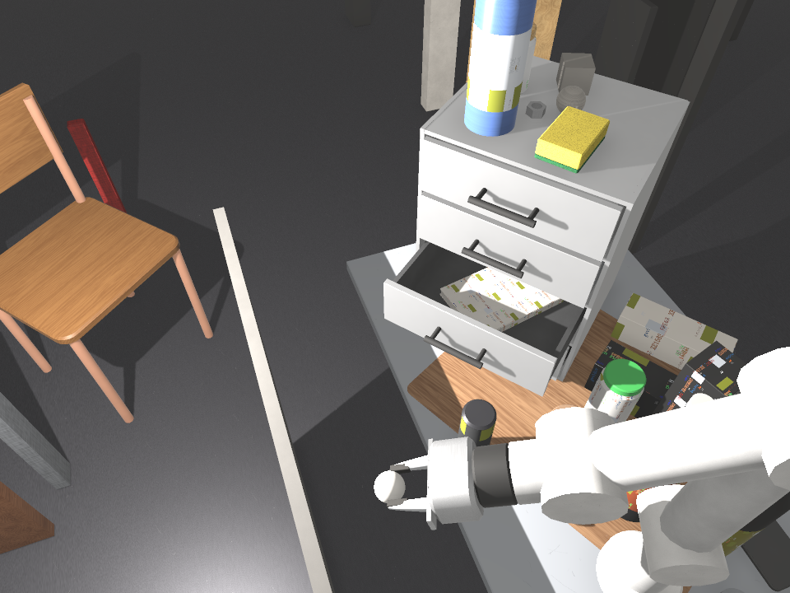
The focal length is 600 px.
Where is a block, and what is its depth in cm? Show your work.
Position in the image: (575, 71)
Edge pixels: (558, 70), (593, 75)
Size in the image = √((593 - 558)² + (75 - 70)²) = 35 px
Real size ≈ 5.3 cm
Distance = focal length × real size / size in the image = 600 × 5.3 / 35 = 90.9 cm
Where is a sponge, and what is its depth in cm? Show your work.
Position in the image: (571, 139)
Edge pixels: (546, 129), (596, 148)
Size in the image = √((596 - 546)² + (148 - 129)²) = 53 px
Real size ≈ 7.2 cm
Distance = focal length × real size / size in the image = 600 × 7.2 / 53 = 81.5 cm
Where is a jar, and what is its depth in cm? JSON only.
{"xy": [618, 389], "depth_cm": 92.5}
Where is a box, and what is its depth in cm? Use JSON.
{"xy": [666, 332], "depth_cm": 109.1}
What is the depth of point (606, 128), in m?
0.84
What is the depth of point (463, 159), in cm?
86.1
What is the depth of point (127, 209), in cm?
253.1
